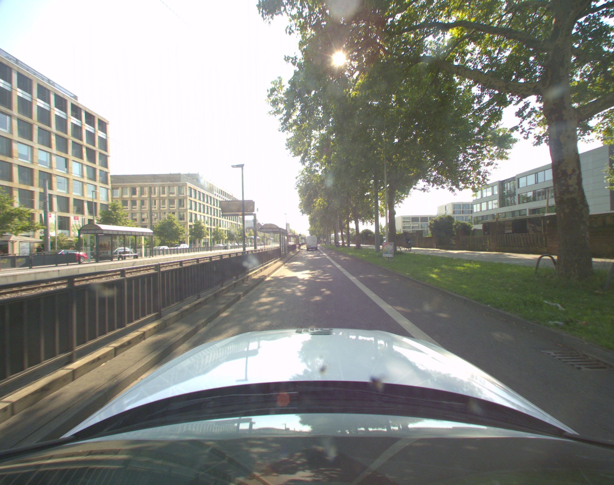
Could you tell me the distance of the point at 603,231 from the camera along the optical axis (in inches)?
479

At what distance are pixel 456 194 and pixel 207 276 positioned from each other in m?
21.0

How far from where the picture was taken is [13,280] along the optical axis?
10.3 meters

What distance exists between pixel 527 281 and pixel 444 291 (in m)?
2.63

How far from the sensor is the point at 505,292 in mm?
5617

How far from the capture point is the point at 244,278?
338 inches

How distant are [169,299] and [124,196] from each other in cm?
8187

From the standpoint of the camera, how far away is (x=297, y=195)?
35.5 meters

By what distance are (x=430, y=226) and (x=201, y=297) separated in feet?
99.5

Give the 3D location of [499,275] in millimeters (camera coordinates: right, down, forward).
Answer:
(6281, 1118, 7680)

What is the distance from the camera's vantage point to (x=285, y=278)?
393 inches

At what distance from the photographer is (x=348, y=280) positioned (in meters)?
8.83

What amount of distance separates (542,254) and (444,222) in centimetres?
2201

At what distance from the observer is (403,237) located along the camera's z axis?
1547 inches

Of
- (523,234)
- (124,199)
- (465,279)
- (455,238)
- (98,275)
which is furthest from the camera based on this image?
(124,199)

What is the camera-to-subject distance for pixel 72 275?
1282 centimetres

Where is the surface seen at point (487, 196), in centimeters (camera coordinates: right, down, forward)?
(4958, -1234, 6476)

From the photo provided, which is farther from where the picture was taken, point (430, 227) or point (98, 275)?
point (430, 227)

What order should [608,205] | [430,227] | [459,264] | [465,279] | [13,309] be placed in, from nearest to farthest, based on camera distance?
[13,309], [465,279], [459,264], [430,227], [608,205]

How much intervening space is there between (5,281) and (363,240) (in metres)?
67.3

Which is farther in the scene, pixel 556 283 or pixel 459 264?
pixel 459 264

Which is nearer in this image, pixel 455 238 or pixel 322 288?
pixel 322 288

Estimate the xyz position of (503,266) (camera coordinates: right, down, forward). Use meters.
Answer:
(8.50, 1.10, 10.13)
